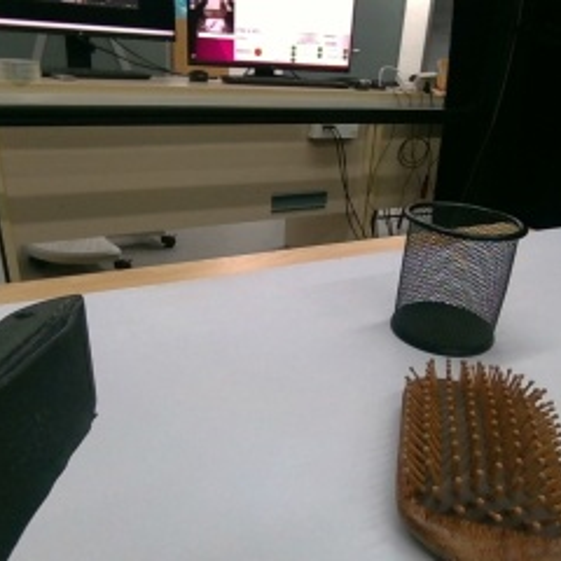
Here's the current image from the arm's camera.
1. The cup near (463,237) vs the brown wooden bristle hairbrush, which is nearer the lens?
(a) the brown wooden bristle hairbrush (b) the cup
(a)
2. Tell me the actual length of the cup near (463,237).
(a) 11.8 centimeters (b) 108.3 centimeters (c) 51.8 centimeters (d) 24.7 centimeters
(a)
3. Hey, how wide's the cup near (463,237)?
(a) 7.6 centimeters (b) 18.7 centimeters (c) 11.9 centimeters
(a)
